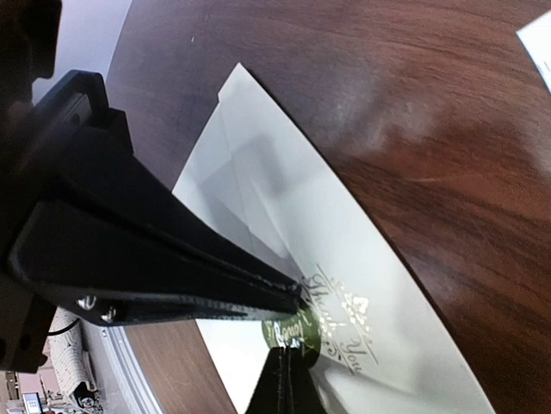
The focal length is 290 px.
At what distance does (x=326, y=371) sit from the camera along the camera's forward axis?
8.7 cm

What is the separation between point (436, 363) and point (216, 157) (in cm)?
12.2

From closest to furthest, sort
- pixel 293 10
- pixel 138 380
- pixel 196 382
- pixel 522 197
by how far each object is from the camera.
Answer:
pixel 522 197 < pixel 293 10 < pixel 196 382 < pixel 138 380

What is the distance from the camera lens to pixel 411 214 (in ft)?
0.237

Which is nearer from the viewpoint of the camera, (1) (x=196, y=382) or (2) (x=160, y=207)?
(2) (x=160, y=207)

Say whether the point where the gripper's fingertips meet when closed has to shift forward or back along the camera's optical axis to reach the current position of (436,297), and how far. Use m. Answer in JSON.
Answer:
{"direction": "back", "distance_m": 0.026}

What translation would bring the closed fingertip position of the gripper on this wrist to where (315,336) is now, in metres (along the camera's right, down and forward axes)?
(0.010, -0.010, -0.001)

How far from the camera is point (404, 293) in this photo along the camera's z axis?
0.236 feet

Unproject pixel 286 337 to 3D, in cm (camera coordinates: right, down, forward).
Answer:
(0.2, 4.9, 10.1)

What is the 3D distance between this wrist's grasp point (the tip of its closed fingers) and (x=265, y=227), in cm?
5.0

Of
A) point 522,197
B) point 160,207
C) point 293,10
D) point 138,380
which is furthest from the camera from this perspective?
point 138,380

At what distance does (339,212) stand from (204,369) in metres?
0.125

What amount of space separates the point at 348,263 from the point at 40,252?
0.270ft

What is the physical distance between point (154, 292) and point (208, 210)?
8.0 cm

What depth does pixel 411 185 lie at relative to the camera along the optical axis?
0.072 m

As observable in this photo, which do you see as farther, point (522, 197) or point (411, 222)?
point (411, 222)

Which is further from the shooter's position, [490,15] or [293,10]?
[293,10]

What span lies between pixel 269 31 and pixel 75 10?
514 mm

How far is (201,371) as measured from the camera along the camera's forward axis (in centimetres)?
14.9

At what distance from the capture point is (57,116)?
0.072m

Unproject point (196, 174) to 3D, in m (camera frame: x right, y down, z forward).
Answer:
(-0.044, -0.016, 0.150)

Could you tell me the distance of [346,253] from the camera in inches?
3.36

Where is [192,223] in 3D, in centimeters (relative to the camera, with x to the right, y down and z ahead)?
(-2.3, 0.5, 7.5)

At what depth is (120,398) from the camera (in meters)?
0.323

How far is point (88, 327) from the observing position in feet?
1.601

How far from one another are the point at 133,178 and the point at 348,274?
0.219ft

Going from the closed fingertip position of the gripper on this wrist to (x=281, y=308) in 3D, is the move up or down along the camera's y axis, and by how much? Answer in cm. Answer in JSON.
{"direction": "up", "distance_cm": 2.4}
